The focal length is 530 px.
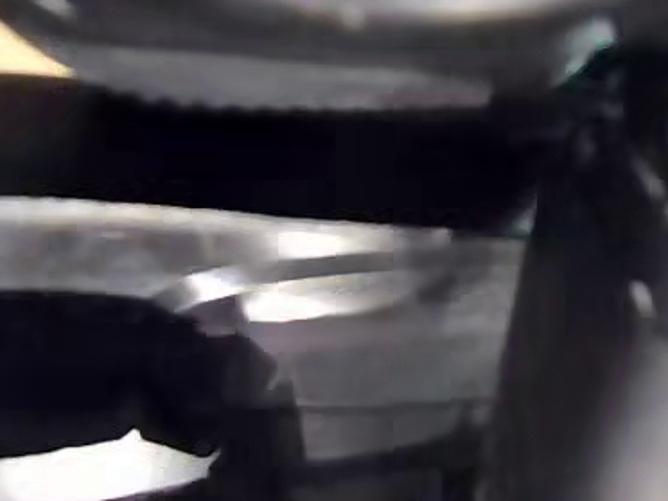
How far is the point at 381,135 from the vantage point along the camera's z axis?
0.236 feet

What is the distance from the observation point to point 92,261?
0.075 metres

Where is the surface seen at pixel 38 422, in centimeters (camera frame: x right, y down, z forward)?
(-4.1, 2.4, 8.5)

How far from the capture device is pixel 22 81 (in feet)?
0.233

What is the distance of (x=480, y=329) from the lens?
0.280 feet

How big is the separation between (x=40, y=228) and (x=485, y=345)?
64 mm

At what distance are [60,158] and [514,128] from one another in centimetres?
5.4

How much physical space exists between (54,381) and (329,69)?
60 millimetres

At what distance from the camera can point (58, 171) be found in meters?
0.068

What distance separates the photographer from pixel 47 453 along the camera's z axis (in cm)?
8.7

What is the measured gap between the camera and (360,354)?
8.7 cm

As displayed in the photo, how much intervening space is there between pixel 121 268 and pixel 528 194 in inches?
2.21

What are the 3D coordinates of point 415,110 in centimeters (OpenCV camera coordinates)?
(1.0, -1.7, 6.3)

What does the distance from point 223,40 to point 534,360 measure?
45 mm

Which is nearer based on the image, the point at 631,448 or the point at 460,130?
the point at 631,448

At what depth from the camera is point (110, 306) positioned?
8.1cm

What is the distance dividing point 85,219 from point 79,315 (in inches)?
0.69

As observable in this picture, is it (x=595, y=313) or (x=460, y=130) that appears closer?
(x=595, y=313)

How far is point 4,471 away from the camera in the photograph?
0.286 feet

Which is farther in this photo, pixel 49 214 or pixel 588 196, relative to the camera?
pixel 49 214

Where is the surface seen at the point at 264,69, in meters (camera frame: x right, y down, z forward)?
(-0.007, -0.018, 0.056)
